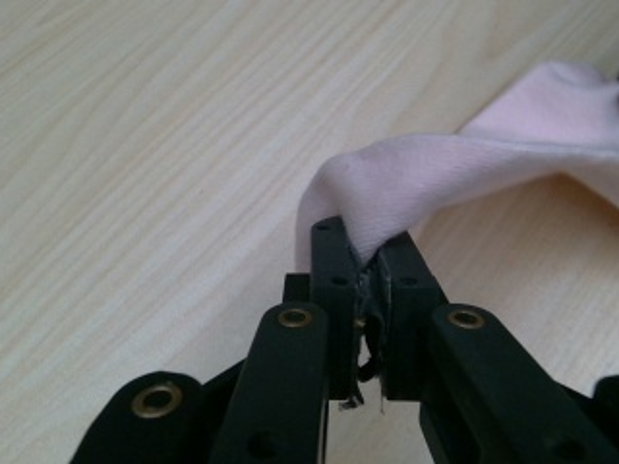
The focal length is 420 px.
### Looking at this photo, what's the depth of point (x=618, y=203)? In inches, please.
Around 5.0 inches.

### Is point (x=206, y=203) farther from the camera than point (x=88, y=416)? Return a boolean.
true

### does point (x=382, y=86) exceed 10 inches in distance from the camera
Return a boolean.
false

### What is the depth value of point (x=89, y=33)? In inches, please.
It's roughly 8.3 inches from the lens.

